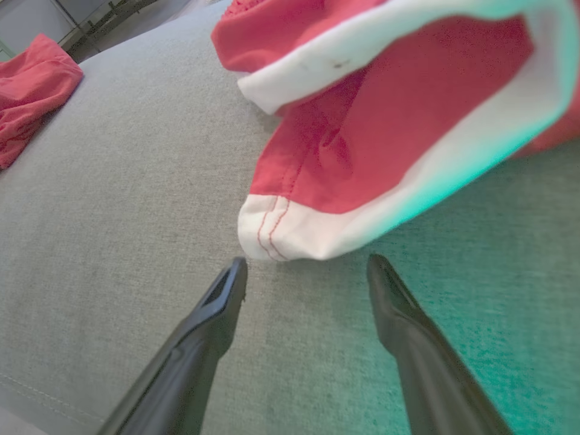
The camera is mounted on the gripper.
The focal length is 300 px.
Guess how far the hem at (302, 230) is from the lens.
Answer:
about 111 mm
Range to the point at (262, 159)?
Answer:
about 132 mm
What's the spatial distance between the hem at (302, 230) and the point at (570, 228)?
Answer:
about 91 mm
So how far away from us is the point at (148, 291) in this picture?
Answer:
about 154 mm
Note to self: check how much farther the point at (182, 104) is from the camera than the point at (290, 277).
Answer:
about 102 mm
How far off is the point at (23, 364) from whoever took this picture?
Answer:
about 177 mm
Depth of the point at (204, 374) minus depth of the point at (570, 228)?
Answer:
about -22 mm
